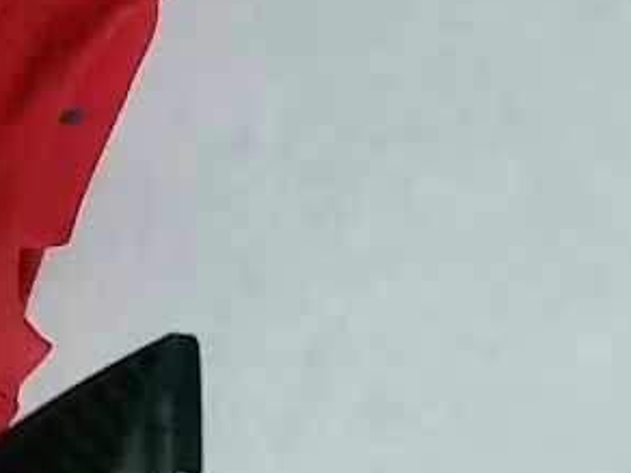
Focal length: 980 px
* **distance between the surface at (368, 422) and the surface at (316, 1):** 105mm
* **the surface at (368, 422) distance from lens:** 248mm
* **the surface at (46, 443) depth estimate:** 109mm
